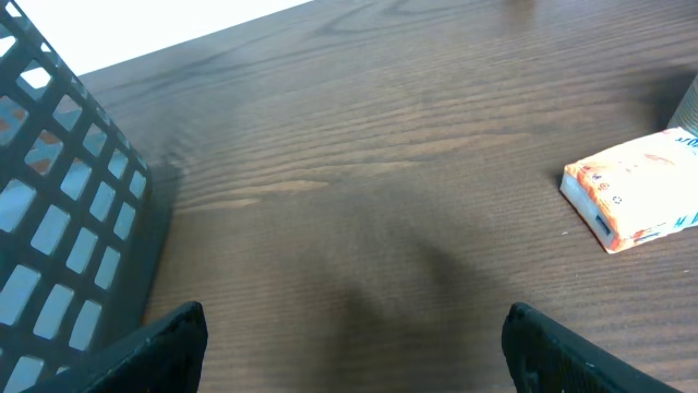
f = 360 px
- end effector lateral offset to the grey basket at (83, 228): left by 0.159 meters
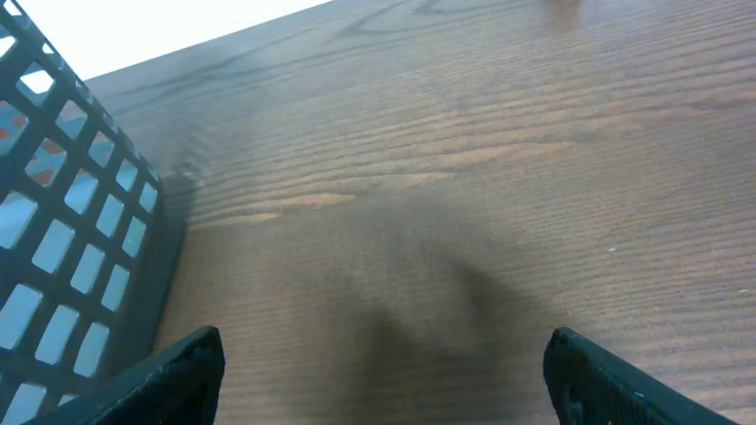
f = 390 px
- end effector lateral offset to the grey basket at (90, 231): left by 0.157 meters
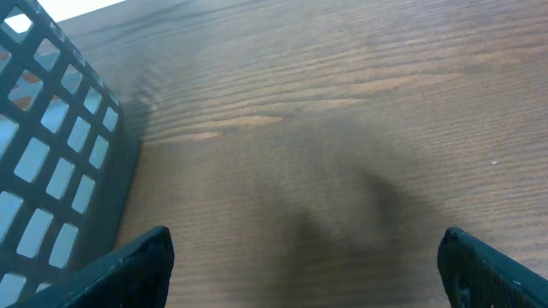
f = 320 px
- end effector lateral offset to the grey basket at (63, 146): left by 0.157 meters
